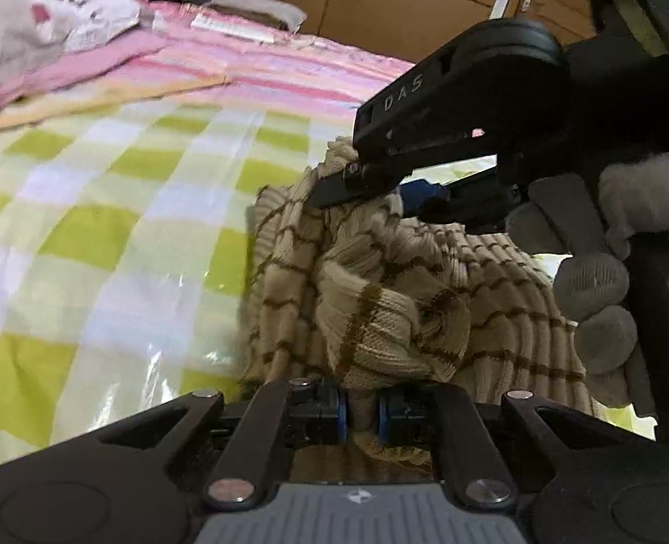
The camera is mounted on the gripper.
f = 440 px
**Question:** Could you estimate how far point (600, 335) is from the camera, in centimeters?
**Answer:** 11.6

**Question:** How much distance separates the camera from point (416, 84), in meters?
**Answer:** 0.135

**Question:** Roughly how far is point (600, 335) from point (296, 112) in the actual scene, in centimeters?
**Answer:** 51.3

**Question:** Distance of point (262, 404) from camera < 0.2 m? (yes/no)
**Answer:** Yes.

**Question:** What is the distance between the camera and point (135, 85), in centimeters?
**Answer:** 53.1

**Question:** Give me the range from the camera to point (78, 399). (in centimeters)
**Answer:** 17.1

